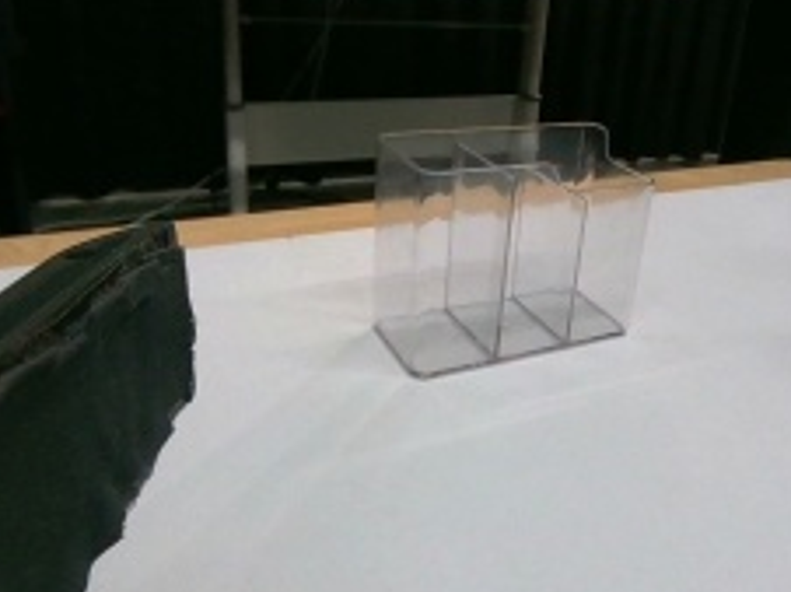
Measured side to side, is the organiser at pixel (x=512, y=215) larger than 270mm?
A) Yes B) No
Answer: B
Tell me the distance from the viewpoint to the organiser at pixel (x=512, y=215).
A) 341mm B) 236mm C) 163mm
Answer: A
